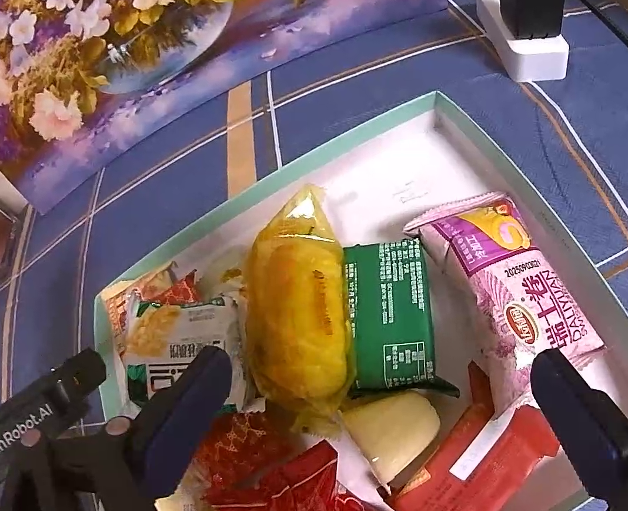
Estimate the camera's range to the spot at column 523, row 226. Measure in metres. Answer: The spot at column 523, row 226 sits about 0.150 m away.
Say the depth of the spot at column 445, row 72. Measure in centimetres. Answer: Roughly 24.5 cm.
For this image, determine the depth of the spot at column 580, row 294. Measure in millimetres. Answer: 142 mm or so.
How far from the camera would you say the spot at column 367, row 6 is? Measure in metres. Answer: Somewhere near 0.282 m.
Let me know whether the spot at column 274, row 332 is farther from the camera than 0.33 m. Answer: No
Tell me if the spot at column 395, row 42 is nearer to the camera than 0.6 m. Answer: Yes
